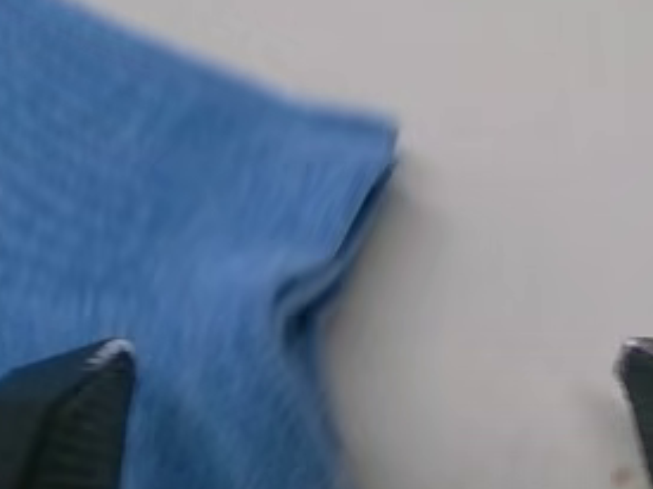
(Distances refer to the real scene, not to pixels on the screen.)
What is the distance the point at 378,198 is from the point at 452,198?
0.043 feet

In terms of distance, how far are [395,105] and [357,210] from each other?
0.089 ft

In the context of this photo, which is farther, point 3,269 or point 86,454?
point 3,269

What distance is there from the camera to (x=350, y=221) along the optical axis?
0.123 m

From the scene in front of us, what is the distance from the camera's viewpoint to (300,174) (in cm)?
12.8

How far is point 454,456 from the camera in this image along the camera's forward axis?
0.120 m

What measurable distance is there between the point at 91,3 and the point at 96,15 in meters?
0.014

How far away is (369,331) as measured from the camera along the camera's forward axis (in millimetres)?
126

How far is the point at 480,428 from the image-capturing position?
0.122m

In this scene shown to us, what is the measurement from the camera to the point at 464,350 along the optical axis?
0.416ft

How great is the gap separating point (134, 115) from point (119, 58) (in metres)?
0.010

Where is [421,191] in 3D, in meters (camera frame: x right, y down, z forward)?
(0.014, -0.008, 0.138)

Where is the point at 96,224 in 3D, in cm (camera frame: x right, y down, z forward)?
(-3.2, -0.3, 12.7)

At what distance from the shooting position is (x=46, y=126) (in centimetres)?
13.6

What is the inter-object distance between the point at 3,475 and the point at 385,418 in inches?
2.46

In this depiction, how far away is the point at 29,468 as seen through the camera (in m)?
0.068

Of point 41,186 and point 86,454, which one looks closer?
point 86,454

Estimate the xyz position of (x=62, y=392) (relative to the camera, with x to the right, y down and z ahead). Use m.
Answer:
(-0.022, 0.013, 0.078)

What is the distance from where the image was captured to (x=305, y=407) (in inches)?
4.45
